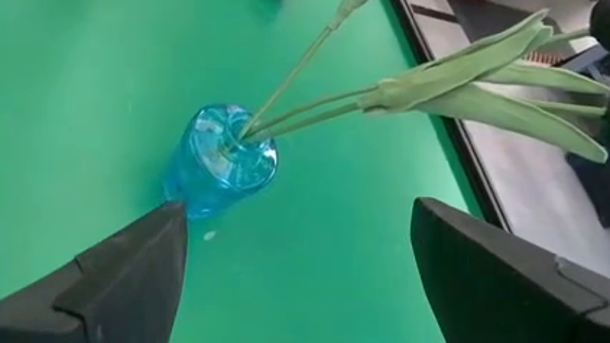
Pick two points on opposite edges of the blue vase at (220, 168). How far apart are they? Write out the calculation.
True size ≈ 6.1 cm
Endpoints: (184, 132), (248, 195)
Size in pixels = √((248 − 184)² + (195 − 132)²) = 90 px
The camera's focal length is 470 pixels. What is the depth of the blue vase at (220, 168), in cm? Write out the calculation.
Distance = focal length × true size / size in pixels = 470 × 6.1 / 90 = 31.9 cm
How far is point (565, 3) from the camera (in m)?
3.937
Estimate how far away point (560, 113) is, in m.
0.212
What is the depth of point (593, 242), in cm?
233.7
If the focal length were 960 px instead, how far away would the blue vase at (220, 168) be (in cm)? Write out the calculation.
Distance = focal length × true size / size in pixels = 960 × 6.1 / 90 = 65.1 cm
